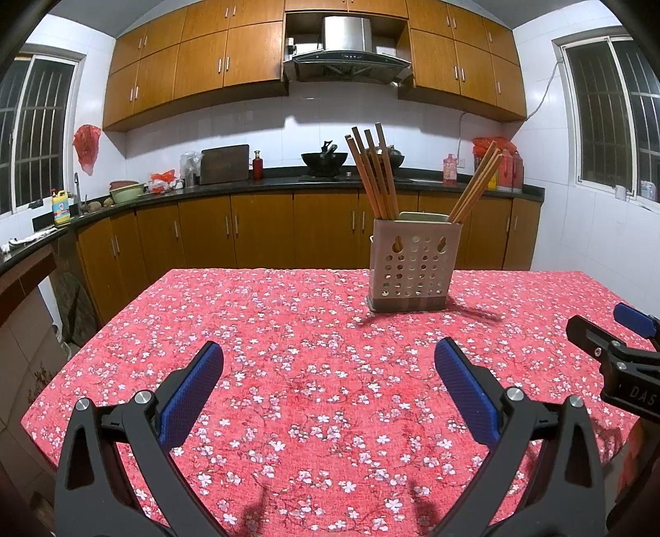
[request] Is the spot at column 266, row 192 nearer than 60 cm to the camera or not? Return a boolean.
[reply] False
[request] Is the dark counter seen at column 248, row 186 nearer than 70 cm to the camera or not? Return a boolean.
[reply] False
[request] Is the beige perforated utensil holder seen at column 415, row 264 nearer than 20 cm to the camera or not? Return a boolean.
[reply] False
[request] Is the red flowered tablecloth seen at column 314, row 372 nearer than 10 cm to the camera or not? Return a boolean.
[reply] False
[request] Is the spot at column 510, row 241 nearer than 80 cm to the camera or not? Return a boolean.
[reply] False
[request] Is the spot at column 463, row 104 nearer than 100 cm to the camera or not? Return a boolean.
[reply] False
